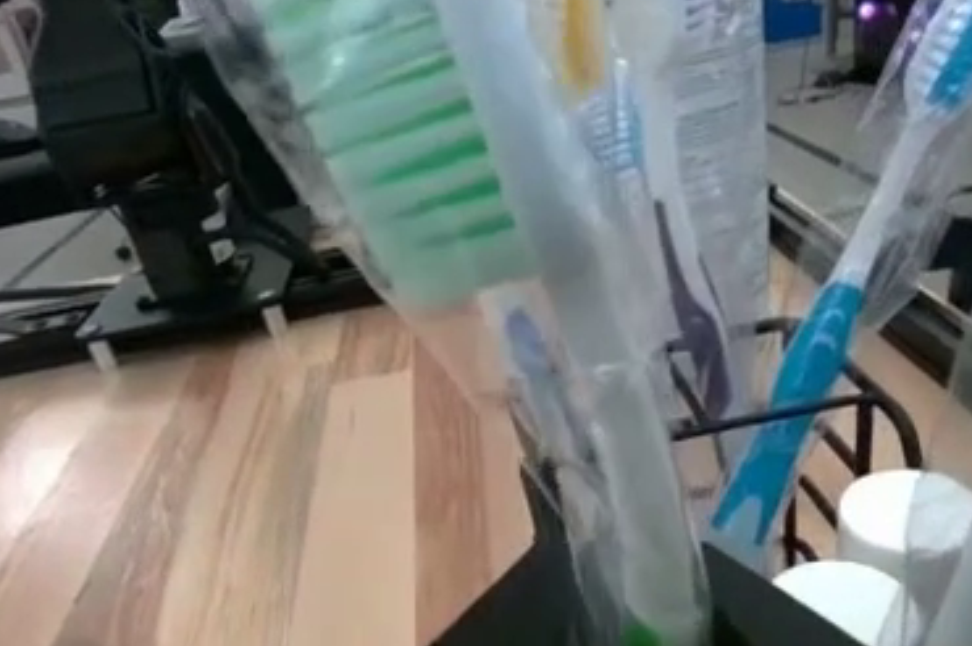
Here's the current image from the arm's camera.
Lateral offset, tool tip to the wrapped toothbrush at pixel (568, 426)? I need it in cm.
left: 0.8 centimeters
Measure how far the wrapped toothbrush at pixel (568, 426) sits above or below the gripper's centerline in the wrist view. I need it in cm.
up: 2.7 centimeters
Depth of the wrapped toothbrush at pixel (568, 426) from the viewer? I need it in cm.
8.3 centimeters
